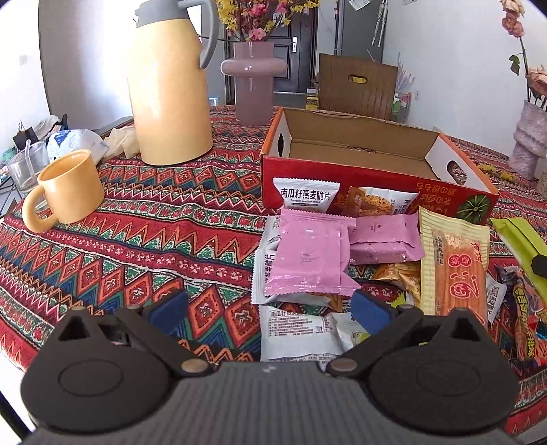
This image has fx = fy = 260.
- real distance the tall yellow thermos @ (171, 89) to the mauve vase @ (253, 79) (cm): 22.6
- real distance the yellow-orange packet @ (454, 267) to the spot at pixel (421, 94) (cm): 190.7
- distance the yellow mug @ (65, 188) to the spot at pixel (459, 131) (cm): 161.5
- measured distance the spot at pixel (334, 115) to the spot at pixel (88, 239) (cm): 44.1
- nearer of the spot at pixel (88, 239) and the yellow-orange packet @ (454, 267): yellow-orange packet @ (454, 267)
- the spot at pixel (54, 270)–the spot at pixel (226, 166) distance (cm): 29.6
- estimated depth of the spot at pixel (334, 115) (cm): 42.5
